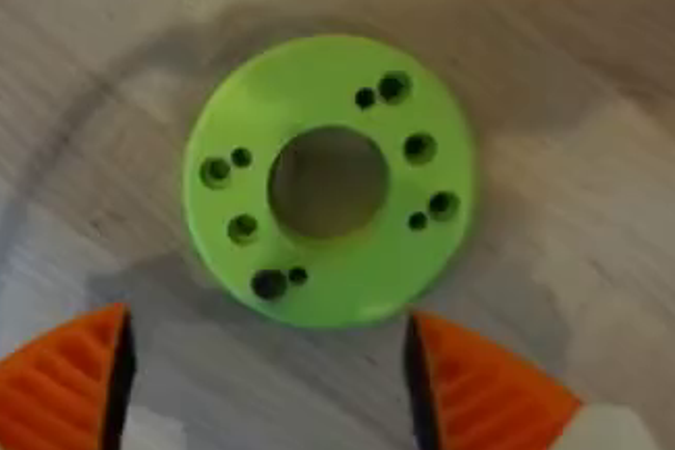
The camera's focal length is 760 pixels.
With the gripper opened to 18 cm, will the green disc at x=341, y=86 fit between the fingers? Yes or no?
=> Yes.
